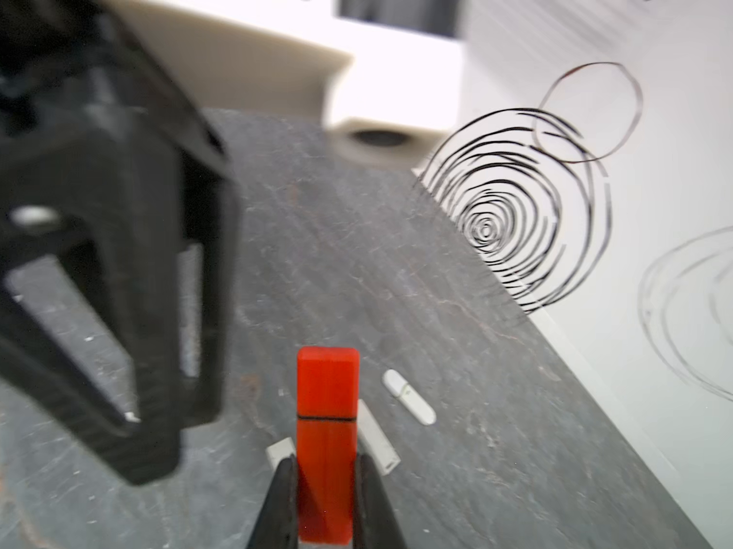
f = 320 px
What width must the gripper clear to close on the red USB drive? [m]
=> 0.016 meters
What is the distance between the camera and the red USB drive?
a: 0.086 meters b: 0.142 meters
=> a
